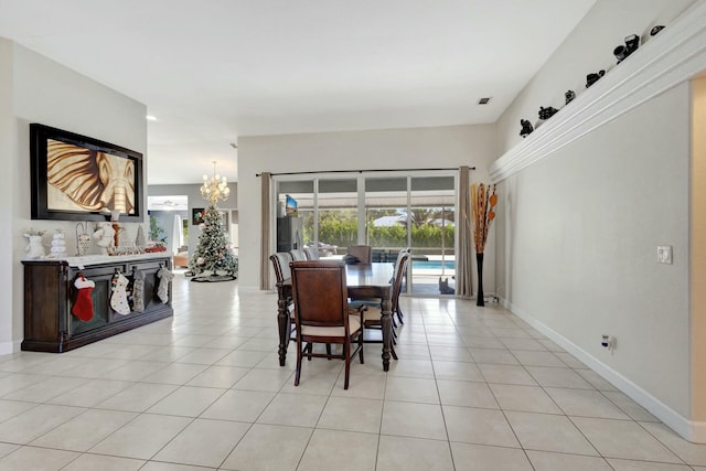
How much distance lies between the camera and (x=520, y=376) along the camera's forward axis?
2855 mm

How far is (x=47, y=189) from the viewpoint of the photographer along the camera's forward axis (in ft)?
12.0

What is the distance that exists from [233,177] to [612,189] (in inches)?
428

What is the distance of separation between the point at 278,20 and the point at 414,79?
193 centimetres

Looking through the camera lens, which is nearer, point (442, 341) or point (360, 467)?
point (360, 467)

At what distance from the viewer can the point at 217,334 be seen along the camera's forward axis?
412 cm

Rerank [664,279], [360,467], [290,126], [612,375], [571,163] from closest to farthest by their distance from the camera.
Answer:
[360,467] → [664,279] → [612,375] → [571,163] → [290,126]

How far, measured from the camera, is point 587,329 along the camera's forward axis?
3.07m

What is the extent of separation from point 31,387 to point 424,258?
562 cm

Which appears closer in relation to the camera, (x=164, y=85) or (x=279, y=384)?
(x=279, y=384)

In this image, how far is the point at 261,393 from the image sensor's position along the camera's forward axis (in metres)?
2.56

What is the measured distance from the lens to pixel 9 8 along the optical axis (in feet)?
9.63

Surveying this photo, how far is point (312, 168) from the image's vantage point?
22.0 ft

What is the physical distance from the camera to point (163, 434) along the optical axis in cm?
204

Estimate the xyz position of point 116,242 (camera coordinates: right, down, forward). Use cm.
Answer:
(-310, 9, 439)

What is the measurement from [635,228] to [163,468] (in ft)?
11.0

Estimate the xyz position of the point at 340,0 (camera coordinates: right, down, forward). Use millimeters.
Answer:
(-109, -2019, 2877)

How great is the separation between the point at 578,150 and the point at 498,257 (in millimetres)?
3015

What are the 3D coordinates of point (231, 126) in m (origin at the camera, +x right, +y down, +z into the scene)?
(-2.25, -2.02, 6.18)

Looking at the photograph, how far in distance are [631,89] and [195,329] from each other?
5.03m

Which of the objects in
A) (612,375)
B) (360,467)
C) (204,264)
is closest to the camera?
(360,467)

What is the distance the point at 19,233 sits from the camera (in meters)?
3.45

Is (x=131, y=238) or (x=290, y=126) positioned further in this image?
(x=290, y=126)
